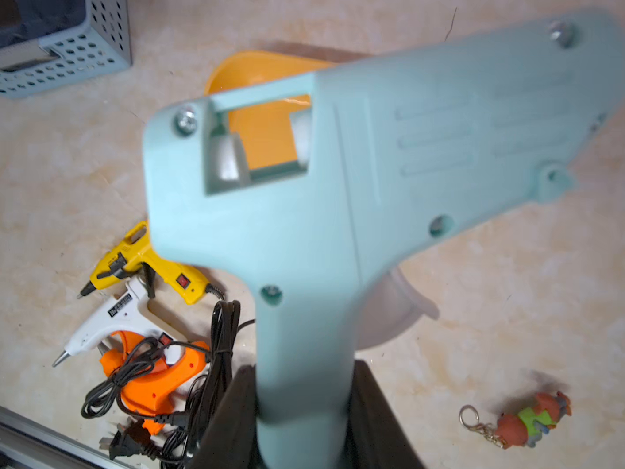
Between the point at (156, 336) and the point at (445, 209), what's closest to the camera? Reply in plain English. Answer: Weighing the point at (156, 336) against the point at (445, 209) for camera distance, the nearer is the point at (445, 209).
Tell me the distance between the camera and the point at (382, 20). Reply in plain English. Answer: In camera coordinates, the point at (382, 20) has a depth of 387 millimetres.
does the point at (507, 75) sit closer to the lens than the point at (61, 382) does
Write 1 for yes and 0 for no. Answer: 1
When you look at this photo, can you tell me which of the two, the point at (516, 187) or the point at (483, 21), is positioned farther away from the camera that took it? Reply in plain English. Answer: Of the pair the point at (516, 187) and the point at (483, 21), the one farther out is the point at (483, 21).
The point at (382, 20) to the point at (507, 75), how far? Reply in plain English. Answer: Measured point to point, the point at (382, 20) and the point at (507, 75) are 406 millimetres apart.
